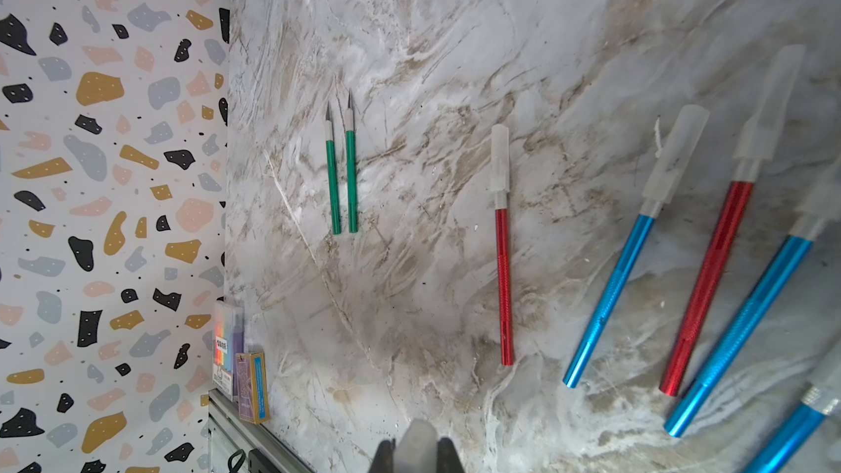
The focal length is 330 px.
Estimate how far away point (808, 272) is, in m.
0.13
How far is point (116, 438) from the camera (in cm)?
55.0
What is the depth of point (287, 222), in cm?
42.6
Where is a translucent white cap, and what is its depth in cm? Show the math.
Pixel: (761, 130)
Endpoints: (751, 159), (791, 45)
Size in the image = √((791 − 751)² + (159 − 45)²) = 121 px
Physical size ≈ 4.7 cm
Distance = focal length × physical size ÷ size in the image = 330 × 4.7 ÷ 121 = 12.8 cm
